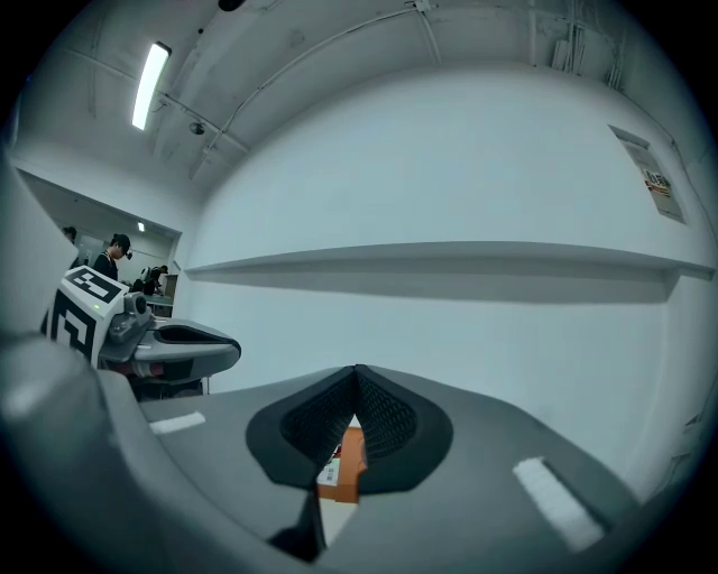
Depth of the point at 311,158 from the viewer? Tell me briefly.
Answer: That's 82.9 cm.
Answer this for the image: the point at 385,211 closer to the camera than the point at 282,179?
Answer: Yes
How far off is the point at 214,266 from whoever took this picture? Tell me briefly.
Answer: Estimated at 129.7 cm.
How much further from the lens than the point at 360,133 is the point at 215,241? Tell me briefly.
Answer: Approximately 61.4 cm.
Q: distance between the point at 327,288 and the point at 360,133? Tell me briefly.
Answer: It's about 81.2 cm.
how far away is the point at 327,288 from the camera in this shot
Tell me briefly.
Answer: Somewhere near 79.5 cm.
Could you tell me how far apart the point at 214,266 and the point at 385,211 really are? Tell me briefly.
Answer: That's roughly 162.6 cm.
